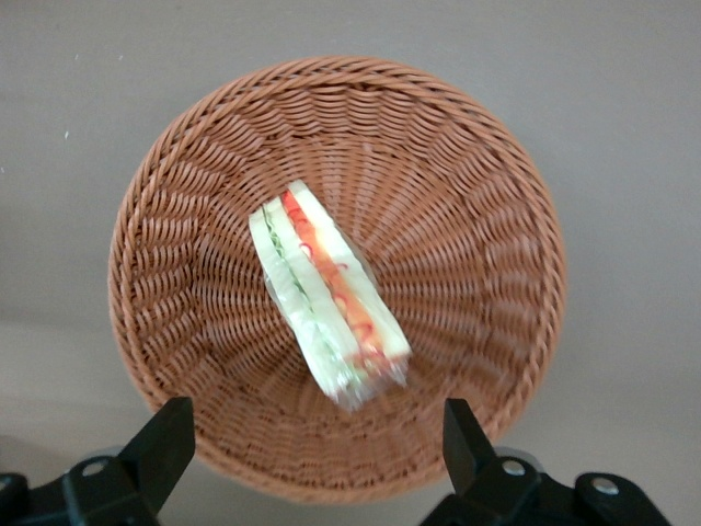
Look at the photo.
what depth is the spot at x=394, y=118 at
Answer in m. Format: JSON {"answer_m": 0.278}
Is the spot at x=80, y=43 nearer the camera than the sandwich, or is it the reverse? Format: JSON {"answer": "sandwich"}
Which is the more distant of the spot at x=364, y=148 and the spot at x=653, y=479? Format: JSON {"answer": "spot at x=653, y=479"}
